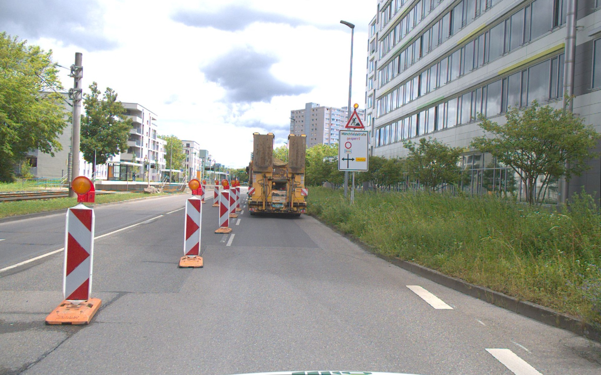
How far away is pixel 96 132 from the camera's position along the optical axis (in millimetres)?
70966

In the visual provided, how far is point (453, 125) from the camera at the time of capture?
35.9 metres

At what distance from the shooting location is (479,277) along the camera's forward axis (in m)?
7.37

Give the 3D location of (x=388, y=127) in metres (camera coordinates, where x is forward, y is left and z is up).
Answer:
(53.63, -8.84, 5.83)

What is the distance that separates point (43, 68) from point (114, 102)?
10123 millimetres

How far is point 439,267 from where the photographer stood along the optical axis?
8.63m

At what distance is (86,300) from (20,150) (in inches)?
2583

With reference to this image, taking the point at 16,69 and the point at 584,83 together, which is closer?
the point at 584,83

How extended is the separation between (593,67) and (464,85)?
529 inches

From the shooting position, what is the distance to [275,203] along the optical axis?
70.1 ft

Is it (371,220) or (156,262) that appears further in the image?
(371,220)

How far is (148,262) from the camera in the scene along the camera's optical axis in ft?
30.6

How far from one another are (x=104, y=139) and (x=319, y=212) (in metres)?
57.0

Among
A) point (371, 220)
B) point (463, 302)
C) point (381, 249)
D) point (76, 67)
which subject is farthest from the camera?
point (76, 67)

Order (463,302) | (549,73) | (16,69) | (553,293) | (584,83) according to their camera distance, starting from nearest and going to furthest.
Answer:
(553,293), (463,302), (584,83), (549,73), (16,69)

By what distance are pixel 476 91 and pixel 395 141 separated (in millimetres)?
18337

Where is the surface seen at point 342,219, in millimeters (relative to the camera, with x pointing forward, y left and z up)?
(16414, -1198, -1074)

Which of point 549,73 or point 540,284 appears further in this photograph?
point 549,73

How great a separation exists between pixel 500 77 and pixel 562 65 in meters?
6.34

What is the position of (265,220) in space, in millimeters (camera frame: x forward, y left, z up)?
(20132, 1592, -1380)

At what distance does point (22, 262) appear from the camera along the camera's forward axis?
8974 millimetres

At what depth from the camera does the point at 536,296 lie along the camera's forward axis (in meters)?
6.28

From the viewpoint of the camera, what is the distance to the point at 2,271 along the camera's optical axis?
8.01 metres
